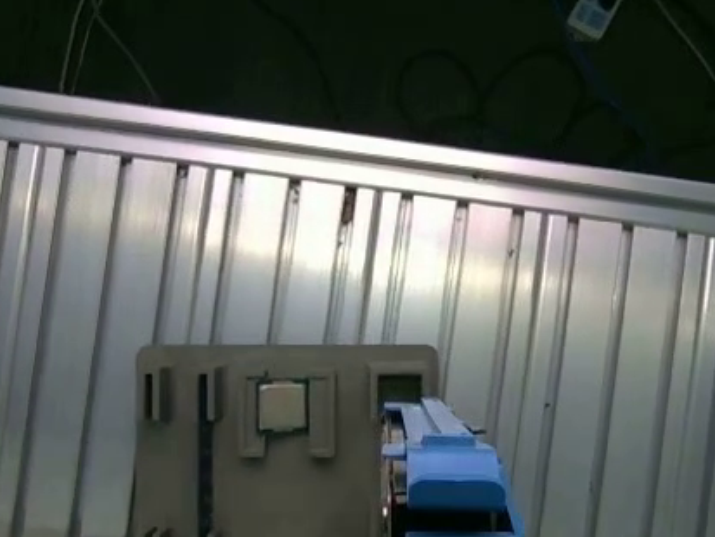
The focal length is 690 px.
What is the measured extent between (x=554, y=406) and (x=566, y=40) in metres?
1.081

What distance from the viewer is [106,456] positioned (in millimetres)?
478

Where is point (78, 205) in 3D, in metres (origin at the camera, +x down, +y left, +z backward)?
(-0.043, 0.195, -0.498)

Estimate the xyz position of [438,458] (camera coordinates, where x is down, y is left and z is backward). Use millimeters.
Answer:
(34, -15, -120)

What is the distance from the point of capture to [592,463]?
46.8 cm

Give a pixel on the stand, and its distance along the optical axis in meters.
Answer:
[288, 491], 0.463 meters

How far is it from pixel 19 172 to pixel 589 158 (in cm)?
110.6

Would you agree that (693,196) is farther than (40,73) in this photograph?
No

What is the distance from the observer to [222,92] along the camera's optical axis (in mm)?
1384

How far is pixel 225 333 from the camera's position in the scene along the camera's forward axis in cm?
48.5

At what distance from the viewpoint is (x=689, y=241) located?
0.482 metres

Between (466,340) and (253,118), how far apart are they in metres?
0.999

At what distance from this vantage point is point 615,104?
1.356 metres

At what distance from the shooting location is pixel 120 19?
4.605ft

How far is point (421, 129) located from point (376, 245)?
919 mm

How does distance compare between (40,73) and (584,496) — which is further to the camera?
(40,73)

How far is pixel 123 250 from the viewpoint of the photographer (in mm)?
494

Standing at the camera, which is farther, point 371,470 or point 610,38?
point 610,38
